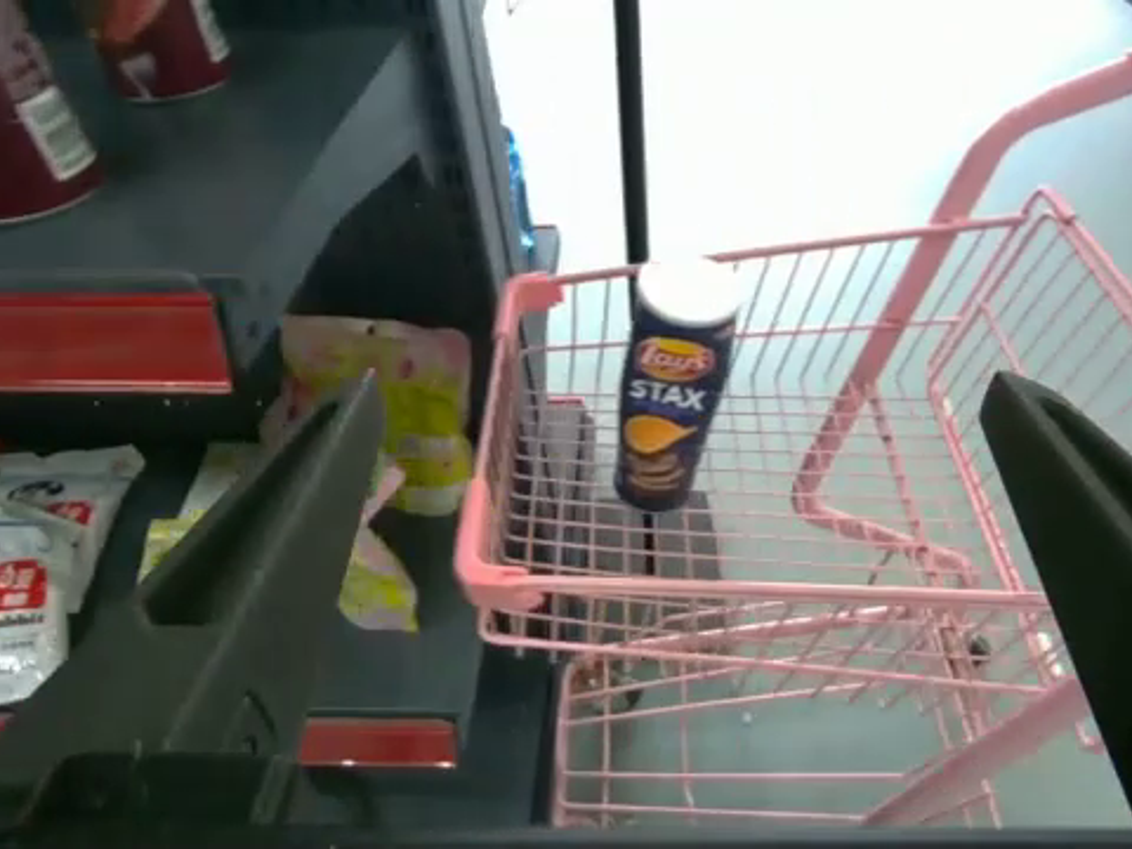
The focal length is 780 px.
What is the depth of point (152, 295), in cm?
30.5
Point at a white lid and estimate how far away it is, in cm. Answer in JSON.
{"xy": [687, 286], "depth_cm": 49.8}
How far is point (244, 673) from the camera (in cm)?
8.1
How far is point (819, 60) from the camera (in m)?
2.723
